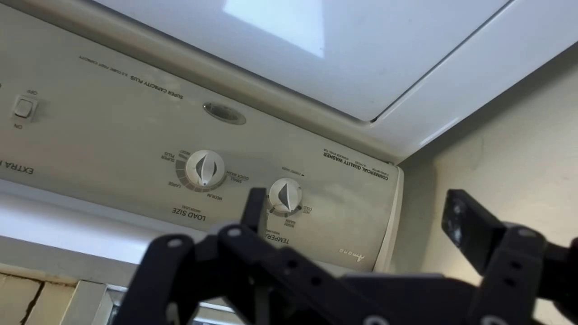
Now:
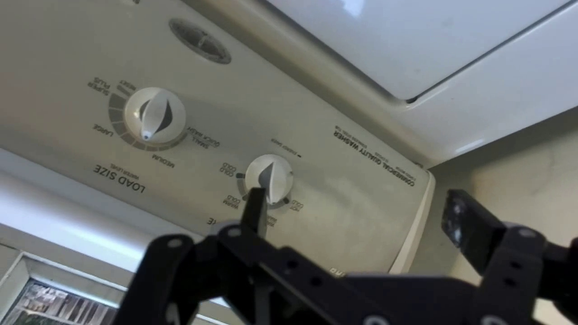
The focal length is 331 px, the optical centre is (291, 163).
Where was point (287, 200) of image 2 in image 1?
[300, 207]
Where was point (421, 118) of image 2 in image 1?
[383, 130]
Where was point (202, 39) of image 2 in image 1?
[225, 111]
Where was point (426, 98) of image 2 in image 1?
[384, 116]
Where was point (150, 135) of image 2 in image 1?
[207, 182]
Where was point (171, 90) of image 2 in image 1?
[212, 149]
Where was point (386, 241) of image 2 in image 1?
[375, 223]
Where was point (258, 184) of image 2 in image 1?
[279, 200]
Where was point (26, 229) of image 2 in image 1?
[133, 259]
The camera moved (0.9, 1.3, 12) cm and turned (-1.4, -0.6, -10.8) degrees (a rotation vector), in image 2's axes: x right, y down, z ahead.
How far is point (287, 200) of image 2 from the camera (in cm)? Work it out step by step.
Match in image 1: (300, 207)
Lens distortion: small
Corrected for the turn = (300, 207) rotated by (1.4, 0.6, 10.8) degrees = (296, 200)
Disparity in x = 296 - 287 = 9 px, too small to triangulate
Estimated depth ≈ 27.7 cm
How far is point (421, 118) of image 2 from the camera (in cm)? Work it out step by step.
Match in image 1: (383, 130)
Lens distortion: small
Corrected for the turn = (383, 130) rotated by (1.4, 0.6, 10.8) degrees = (392, 140)
Disparity in x = 392 - 421 = -29 px
Pixels from centre = 392 - 291 = 101 px
Depth = (focal length × move right - pixels from centre × move ahead) / disparity = (331 × 0.9 - 101 × 12) / (-29) = (297.9 - 1212) / (-29) = -914.1 / (-29) = 31.5 cm
